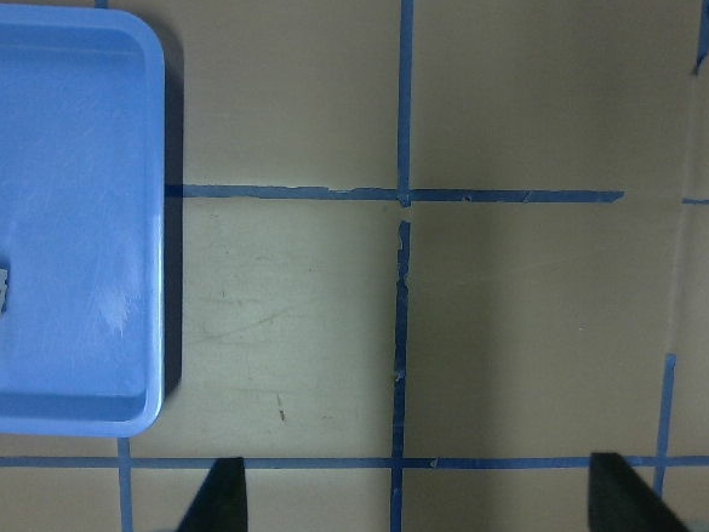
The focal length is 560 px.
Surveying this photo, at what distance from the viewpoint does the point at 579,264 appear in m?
0.47

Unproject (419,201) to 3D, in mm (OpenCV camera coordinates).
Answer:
(54, -53, 464)

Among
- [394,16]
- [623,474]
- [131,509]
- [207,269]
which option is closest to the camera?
[623,474]

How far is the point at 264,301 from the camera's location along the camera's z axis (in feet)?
1.56

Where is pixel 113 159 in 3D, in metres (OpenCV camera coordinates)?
(-0.194, -0.086, 0.456)

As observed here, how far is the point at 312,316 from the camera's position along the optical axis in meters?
0.48

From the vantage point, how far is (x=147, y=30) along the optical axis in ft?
1.36

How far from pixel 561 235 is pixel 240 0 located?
32.2 cm

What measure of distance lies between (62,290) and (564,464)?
46.2 centimetres

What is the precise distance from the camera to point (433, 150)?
1.499 feet

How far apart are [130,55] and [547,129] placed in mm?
337

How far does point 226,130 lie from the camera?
1.489ft

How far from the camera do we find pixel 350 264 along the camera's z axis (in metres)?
0.47

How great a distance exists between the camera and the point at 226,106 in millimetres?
451

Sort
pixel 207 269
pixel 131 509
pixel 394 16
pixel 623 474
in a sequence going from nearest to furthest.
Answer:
pixel 623 474 → pixel 394 16 → pixel 207 269 → pixel 131 509

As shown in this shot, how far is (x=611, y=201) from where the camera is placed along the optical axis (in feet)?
1.52

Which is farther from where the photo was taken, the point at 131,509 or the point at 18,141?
the point at 131,509

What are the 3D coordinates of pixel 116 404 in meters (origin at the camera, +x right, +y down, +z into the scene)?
(-0.200, 0.117, 0.480)

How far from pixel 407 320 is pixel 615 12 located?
0.986 ft

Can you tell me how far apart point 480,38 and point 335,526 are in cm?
44.0

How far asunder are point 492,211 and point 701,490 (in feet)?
1.08

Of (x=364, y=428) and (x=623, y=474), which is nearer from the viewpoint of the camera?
(x=623, y=474)

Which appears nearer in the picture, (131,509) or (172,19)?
(172,19)
